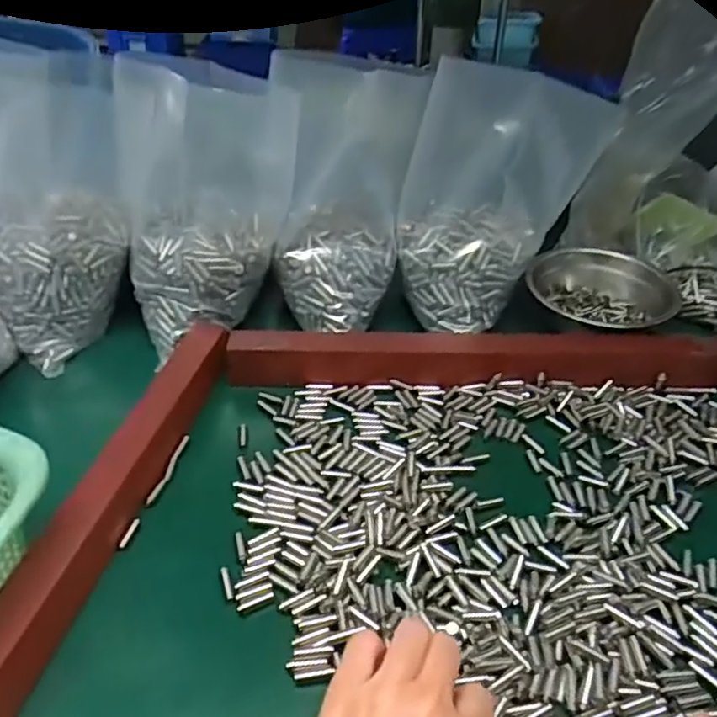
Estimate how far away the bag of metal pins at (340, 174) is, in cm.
51.3
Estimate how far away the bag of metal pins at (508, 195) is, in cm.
54.4
